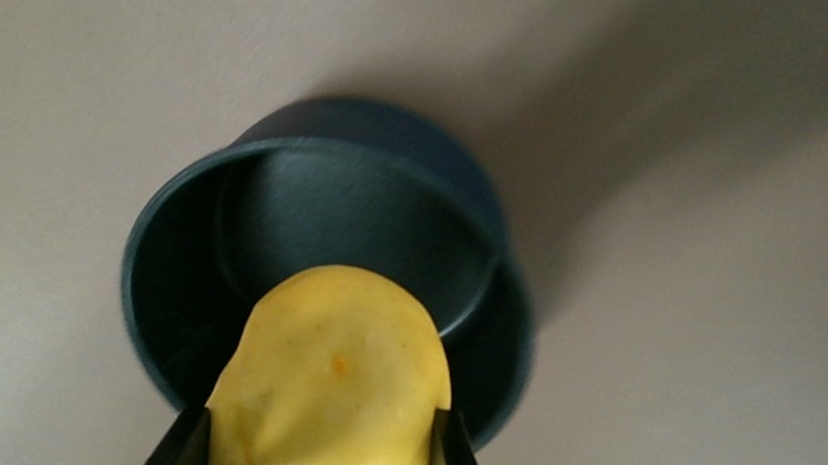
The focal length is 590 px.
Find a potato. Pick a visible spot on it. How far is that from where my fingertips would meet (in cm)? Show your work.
Where the fingertips would meet: at (324, 436), depth ≈ 16.4 cm
Potato: at (329, 426), depth ≈ 13.6 cm
Forward = object depth - fingertip depth = 13.6 - 16.4 = -2.8 cm
Right of the fingertips ≈ 0.3 cm
Down from the fingertips ≈ -1.2 cm
Straight-line distance = √(forward² + right² + down²) = √((-2.8)² + 0.3² + (-1.2)²) = 3.1 cm
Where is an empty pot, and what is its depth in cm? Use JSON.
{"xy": [329, 237], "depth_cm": 29.0}
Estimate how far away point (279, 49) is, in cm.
26.8
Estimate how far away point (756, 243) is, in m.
0.269
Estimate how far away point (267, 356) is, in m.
0.150
